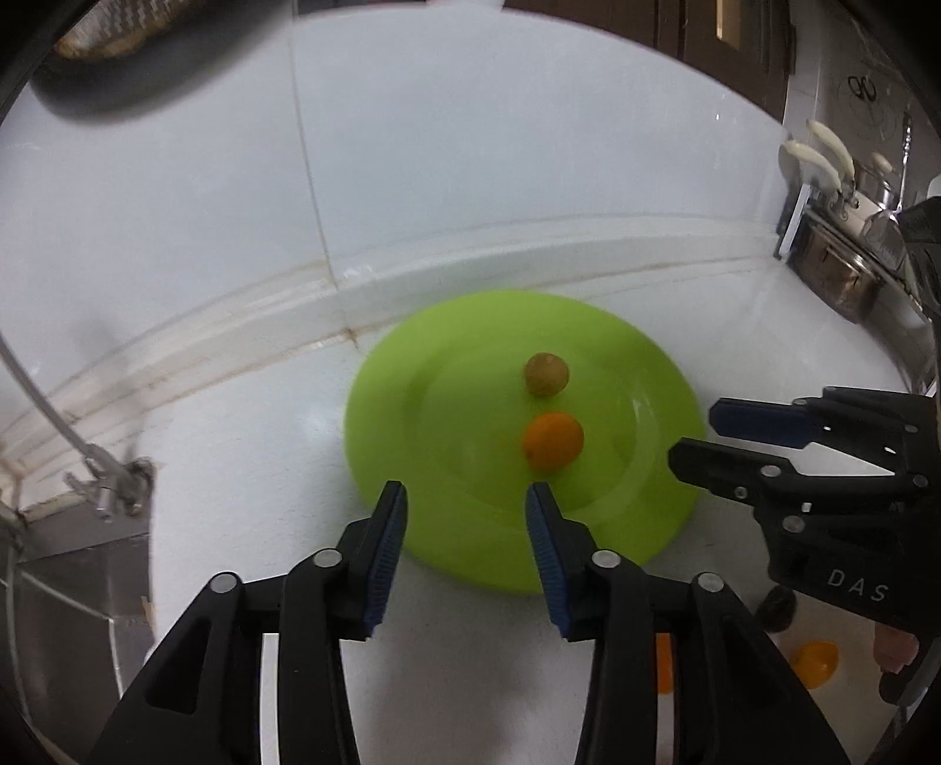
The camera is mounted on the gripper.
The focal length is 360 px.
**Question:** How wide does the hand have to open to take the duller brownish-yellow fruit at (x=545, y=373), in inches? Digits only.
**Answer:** 1.1

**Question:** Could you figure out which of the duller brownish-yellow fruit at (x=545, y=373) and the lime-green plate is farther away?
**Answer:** duller brownish-yellow fruit

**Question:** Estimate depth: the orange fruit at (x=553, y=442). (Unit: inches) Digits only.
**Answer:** 6.7

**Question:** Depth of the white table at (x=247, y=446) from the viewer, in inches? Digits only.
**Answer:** 8.1

